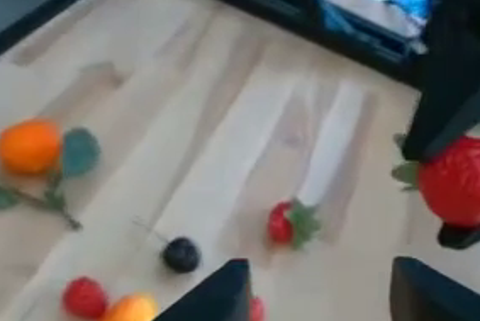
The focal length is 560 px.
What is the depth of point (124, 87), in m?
0.478
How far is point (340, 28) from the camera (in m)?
0.624
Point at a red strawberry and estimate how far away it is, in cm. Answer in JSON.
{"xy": [465, 182], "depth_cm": 18.4}
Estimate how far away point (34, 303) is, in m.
0.325
